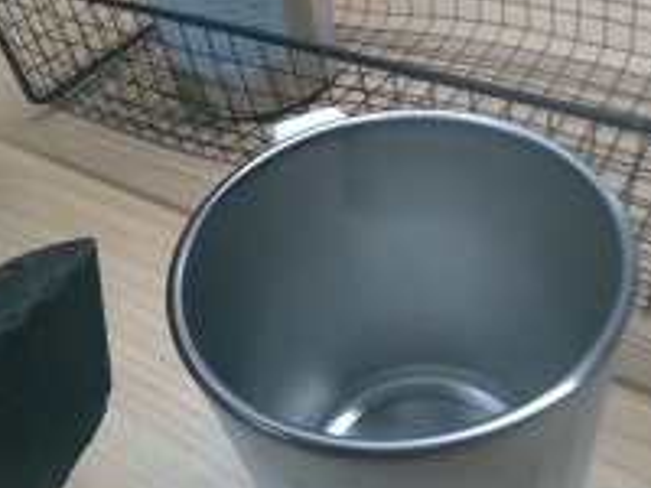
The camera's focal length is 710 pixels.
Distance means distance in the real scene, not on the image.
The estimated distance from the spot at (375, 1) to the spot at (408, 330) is 27 cm.
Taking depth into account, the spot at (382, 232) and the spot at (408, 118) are 3 cm apart.
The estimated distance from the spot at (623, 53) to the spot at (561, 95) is 5 cm.
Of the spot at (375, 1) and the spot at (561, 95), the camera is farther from the spot at (375, 1).
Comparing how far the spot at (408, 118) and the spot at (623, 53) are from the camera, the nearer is the spot at (408, 118).
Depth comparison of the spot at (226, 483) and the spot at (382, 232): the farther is the spot at (226, 483).
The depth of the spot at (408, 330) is 21 cm.
